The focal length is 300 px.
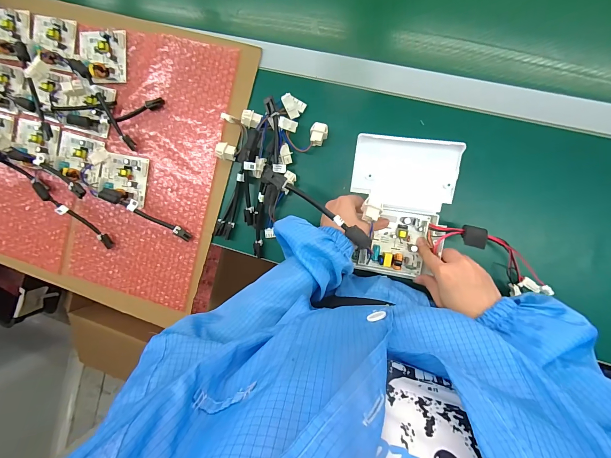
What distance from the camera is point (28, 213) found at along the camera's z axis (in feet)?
1.837

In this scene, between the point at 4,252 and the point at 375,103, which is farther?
the point at 4,252

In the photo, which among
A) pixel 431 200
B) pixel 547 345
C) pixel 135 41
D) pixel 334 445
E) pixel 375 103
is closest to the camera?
pixel 334 445

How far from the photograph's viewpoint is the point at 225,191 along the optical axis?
500 millimetres

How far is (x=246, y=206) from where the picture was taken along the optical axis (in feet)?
1.579

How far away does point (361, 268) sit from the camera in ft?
1.431

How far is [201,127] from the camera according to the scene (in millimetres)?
496

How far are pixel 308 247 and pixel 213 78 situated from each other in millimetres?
342

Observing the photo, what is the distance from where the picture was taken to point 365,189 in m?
0.407

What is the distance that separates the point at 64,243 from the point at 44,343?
1.157 meters

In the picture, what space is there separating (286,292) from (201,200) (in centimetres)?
25.4

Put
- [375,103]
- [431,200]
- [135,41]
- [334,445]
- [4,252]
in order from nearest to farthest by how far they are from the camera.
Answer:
[334,445] → [431,200] → [375,103] → [135,41] → [4,252]

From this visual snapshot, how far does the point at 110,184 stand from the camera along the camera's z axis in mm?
523

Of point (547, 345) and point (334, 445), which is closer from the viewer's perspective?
point (334, 445)

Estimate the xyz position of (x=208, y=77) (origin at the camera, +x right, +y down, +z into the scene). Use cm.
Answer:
(-16.0, -24.9, 48.9)

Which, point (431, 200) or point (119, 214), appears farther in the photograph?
point (119, 214)

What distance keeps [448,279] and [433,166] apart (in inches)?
5.62

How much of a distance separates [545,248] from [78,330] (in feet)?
4.810

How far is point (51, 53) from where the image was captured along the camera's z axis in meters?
0.542

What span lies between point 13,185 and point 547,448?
2.711ft

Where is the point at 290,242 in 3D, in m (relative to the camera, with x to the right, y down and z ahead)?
(-0.017, 0.015, 0.352)

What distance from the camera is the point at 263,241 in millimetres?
488

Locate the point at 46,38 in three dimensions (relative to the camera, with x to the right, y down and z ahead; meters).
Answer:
(-0.471, -0.347, 0.537)
